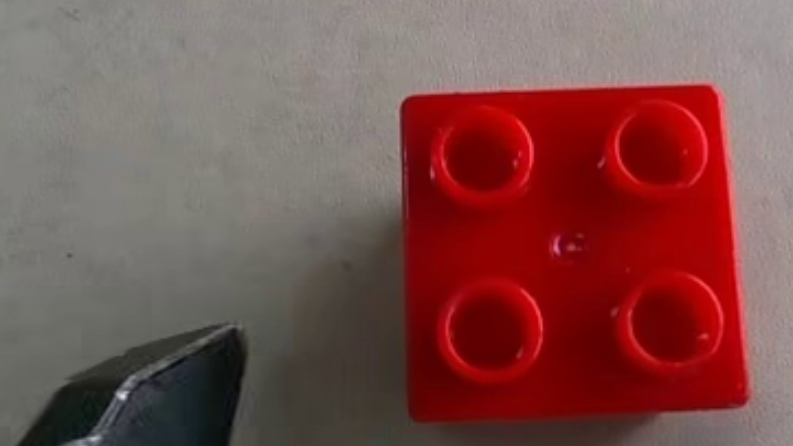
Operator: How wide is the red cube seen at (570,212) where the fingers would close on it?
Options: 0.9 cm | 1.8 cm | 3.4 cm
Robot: 3.4 cm
